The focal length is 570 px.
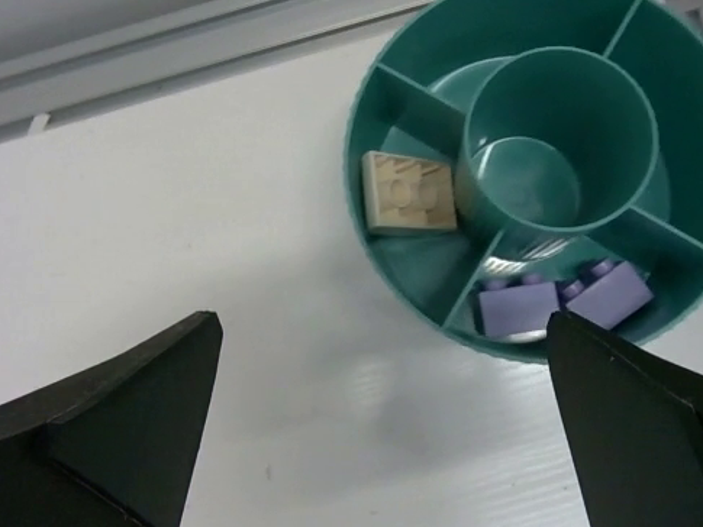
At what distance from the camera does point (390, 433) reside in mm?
292

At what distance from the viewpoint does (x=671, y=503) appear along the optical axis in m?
0.083

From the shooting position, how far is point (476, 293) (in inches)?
9.66

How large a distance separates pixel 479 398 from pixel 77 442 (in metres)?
0.233

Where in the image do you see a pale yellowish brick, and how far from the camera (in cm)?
[408,191], 24.2 cm

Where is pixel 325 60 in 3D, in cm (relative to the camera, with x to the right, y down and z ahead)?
(-1.4, -11.4, 31.8)

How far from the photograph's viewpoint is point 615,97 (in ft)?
0.623

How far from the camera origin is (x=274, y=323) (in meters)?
0.306

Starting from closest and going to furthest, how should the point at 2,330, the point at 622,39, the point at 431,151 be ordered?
1. the point at 622,39
2. the point at 431,151
3. the point at 2,330

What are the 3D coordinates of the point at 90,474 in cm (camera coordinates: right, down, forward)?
(-3.9, 3.1, 8.8)

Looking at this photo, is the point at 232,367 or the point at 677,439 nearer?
the point at 677,439

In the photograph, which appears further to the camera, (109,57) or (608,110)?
(109,57)

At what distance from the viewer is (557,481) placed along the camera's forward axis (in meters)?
0.279

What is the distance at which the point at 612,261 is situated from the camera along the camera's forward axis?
0.236m

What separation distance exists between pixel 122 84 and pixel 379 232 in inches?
8.20

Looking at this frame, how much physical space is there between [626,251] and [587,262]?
1.7 centimetres

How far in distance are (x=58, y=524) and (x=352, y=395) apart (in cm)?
22.3

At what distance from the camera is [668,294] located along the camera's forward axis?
218 millimetres

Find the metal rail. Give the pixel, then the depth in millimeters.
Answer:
(280, 13), 343 millimeters
